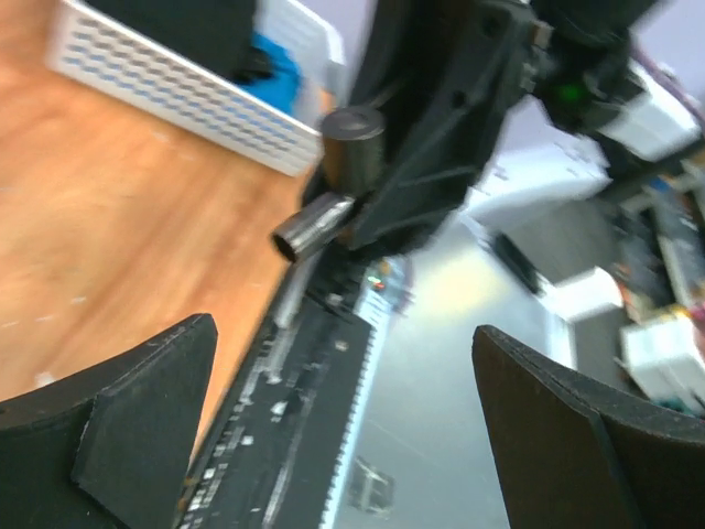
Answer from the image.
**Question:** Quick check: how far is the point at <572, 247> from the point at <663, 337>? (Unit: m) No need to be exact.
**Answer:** I get 0.94 metres.

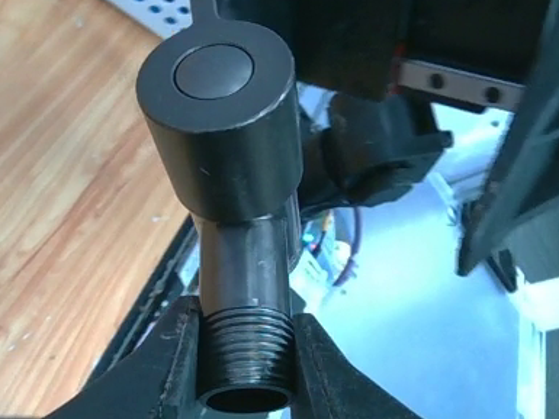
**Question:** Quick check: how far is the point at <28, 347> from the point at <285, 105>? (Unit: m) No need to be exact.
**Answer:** I get 0.27 metres.

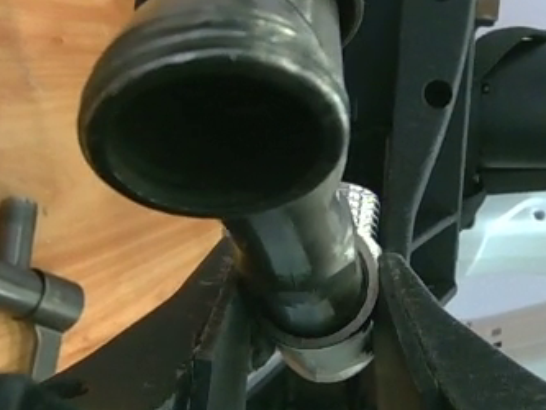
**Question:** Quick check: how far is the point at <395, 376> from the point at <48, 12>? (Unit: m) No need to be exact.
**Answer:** I get 0.42 metres.

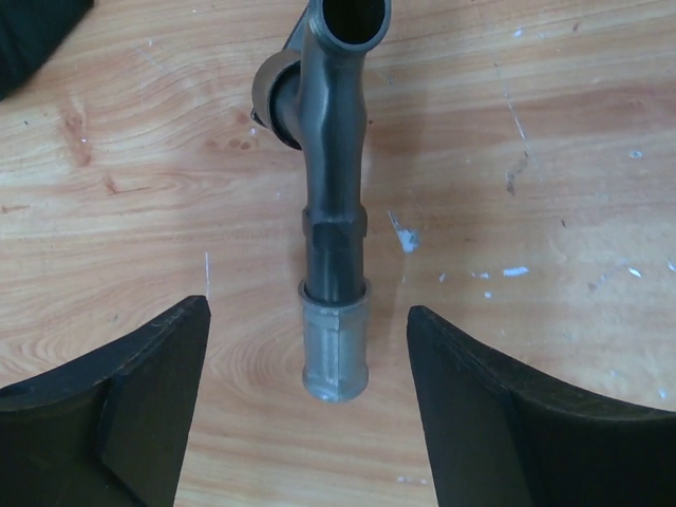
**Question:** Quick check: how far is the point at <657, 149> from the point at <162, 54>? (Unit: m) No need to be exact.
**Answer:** I get 0.19 metres.

